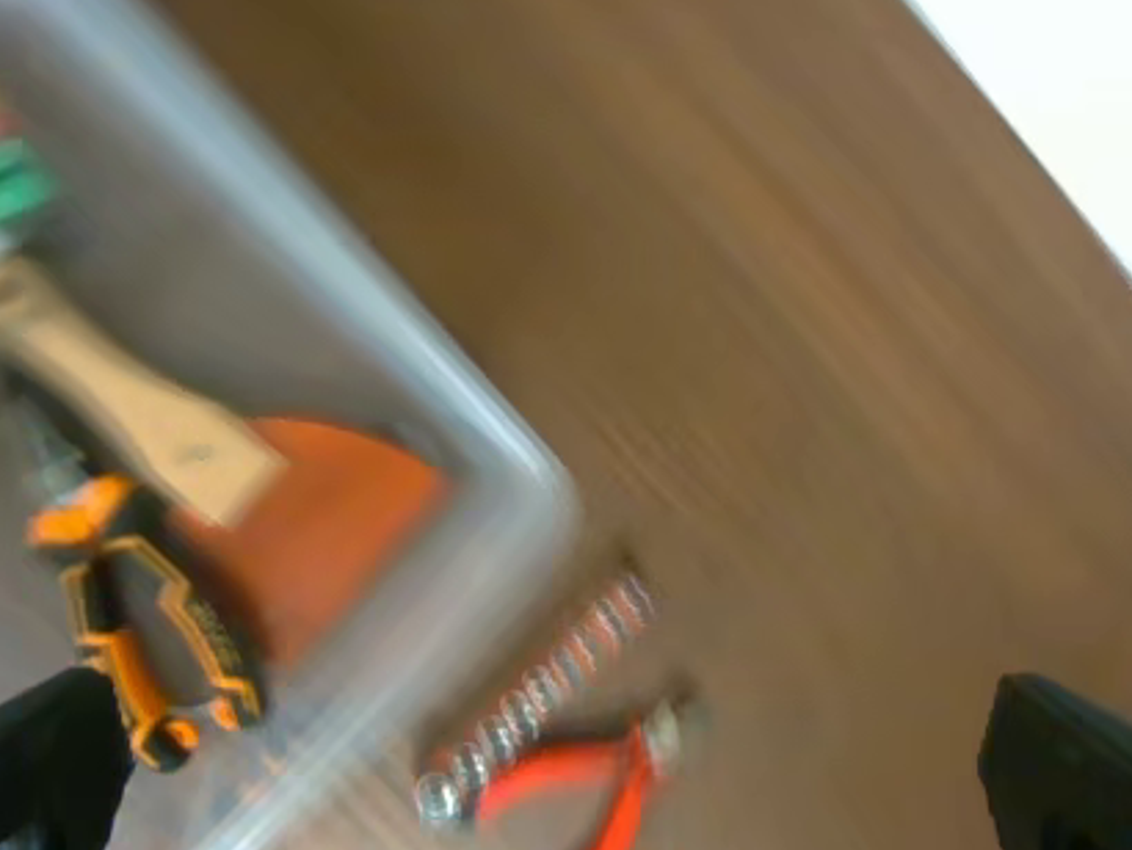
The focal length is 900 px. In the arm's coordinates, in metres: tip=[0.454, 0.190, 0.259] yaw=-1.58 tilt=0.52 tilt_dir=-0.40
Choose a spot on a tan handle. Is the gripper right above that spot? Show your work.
Tan handle: pixel (186, 445)
Going straight down, the gripper lands at: (404, 508)
Gap right in the picture: about -0.082 m
Gap up in the picture: about 0.025 m
Picture right, in the arm's axes = (cos(yaw), sin(yaw)) = (cos(-1.58), sin(-1.58)) = (-0.009, -1.000)
Picture up, in the arm's axes = (-sin(yaw), cos(yaw)) = (1.000, -0.009)
Move = gap right * picture right + gap up * picture up = -0.082 * (-0.009, -1.000) + 0.025 * (1.000, -0.009) = (0.026, 0.082) m
Goal = tip + move = (0.454, 0.190) + (0.026, 0.082) = (0.480, 0.272) m
Distance to move = sqrt(0.026^2 + 0.082^2) = 0.086 m
Lined up (within 0.02 m)? 0.086 >= 0.02, so no
